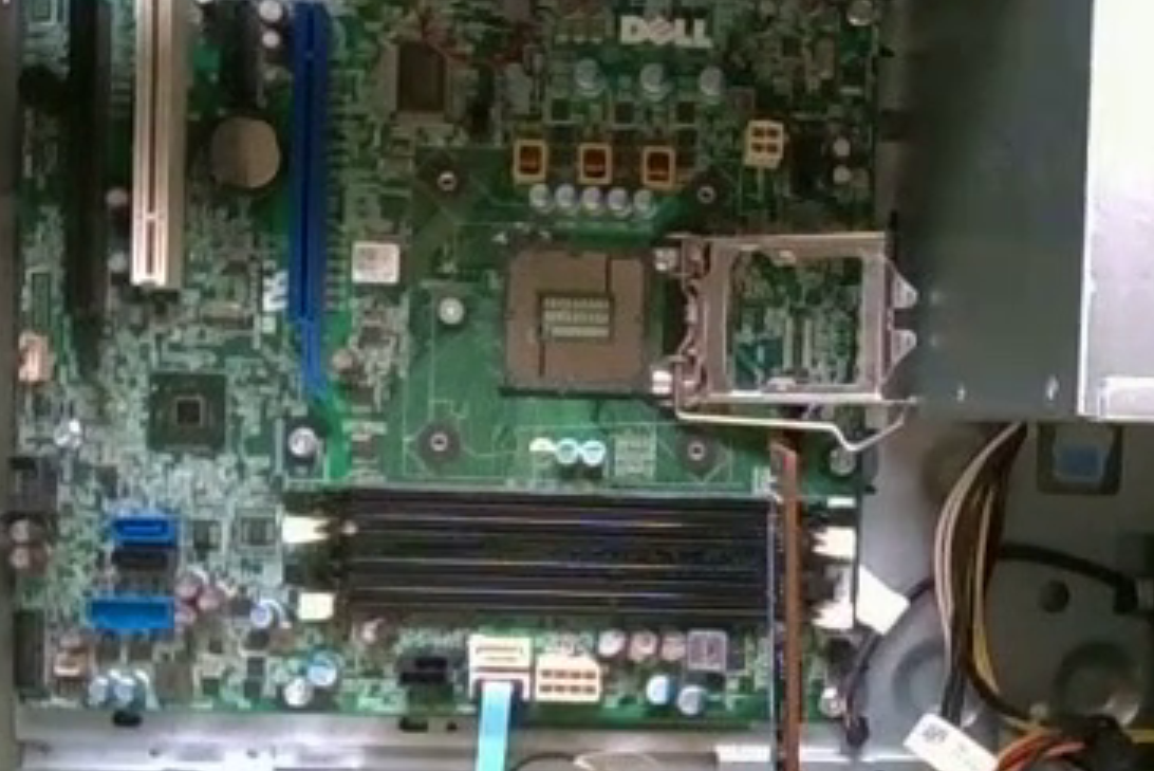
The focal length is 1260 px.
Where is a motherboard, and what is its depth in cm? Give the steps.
Location: (445, 239)
Opposite edges: (21, 279), (895, 329)
Apparent size = sqrt((895 - 21)^2 + (329 - 279)^2) = 875 px
True size ≈ 24.7 cm
Depth = focal length * true size / apparent size = 1260 * 24.7 / 875 = 35.6 cm
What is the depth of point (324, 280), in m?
0.358
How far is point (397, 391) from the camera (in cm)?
36.3
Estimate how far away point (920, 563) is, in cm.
38.5
